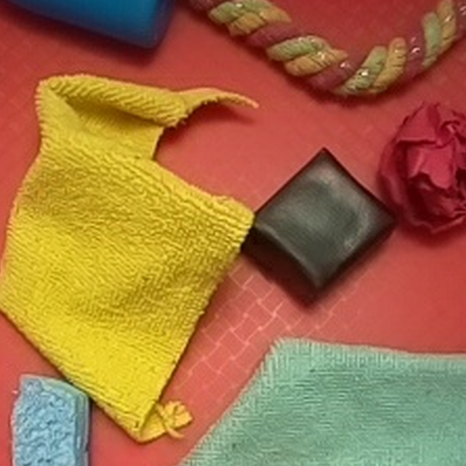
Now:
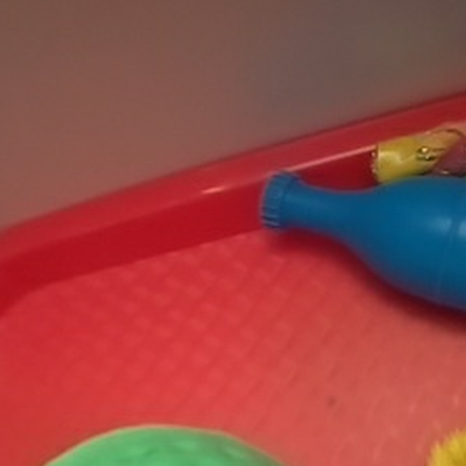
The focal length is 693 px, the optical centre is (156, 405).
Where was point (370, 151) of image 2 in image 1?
out of view
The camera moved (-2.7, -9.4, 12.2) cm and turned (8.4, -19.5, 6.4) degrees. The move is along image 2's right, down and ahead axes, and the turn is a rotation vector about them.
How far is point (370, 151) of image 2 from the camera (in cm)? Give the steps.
Same point in image 1: out of view, so can't triangulate
Estimated depth ~ 19.0 cm
